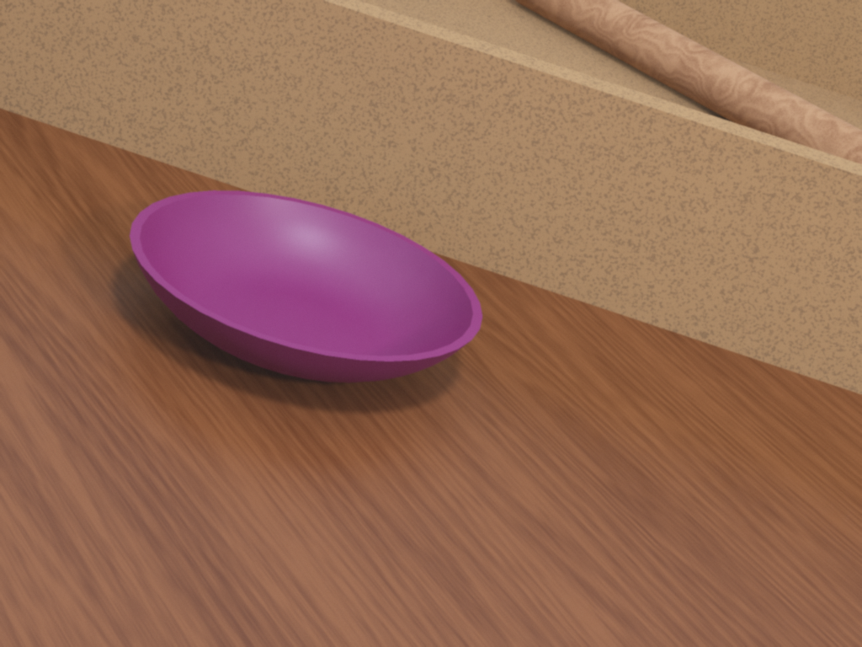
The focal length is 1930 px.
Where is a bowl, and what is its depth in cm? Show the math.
Position in the image: (303, 286)
Opposite edges: (130, 236), (469, 340)
Size in pixels = sqrt((469 - 130)^2 + (340 - 236)^2) = 355 px
Actual size ≈ 10.5 cm
Depth = focal length * actual size / size in pixels = 1930 * 10.5 / 355 = 57.1 cm
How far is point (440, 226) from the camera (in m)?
0.681
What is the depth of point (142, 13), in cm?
67.1
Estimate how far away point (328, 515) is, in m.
0.506
